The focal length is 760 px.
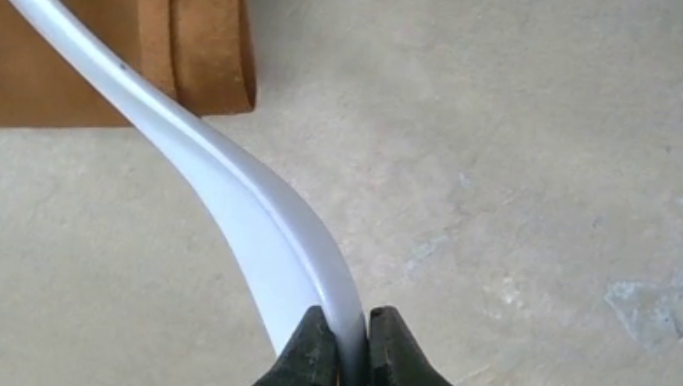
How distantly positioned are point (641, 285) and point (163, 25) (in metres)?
0.17

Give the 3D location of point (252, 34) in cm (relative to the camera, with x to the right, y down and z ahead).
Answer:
(-2.6, -4.7, 23.0)

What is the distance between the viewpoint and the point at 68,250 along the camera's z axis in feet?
0.85

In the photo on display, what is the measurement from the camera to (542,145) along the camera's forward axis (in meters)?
0.24

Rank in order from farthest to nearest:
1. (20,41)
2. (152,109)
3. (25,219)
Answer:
(25,219) → (20,41) → (152,109)

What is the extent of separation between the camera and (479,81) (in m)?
0.23

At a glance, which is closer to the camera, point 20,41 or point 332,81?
point 20,41

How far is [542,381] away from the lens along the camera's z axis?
27.0cm

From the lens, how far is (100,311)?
26.6 cm

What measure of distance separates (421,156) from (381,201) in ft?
0.07

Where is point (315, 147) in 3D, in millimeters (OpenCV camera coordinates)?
(-8, -14, 242)

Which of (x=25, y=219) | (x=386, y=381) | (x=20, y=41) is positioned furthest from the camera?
(x=25, y=219)

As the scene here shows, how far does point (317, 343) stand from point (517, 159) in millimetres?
141

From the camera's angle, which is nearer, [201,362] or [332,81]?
[332,81]

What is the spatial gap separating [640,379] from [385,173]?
0.12m

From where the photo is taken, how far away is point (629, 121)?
0.772 feet

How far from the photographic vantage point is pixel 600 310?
10.18 inches

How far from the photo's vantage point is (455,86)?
0.766ft

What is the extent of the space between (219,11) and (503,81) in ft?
0.29

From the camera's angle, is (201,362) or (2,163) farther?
(201,362)

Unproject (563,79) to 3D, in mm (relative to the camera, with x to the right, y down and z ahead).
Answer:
(68, -34, 231)

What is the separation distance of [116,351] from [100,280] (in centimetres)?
2.9

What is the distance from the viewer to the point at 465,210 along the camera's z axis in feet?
0.81
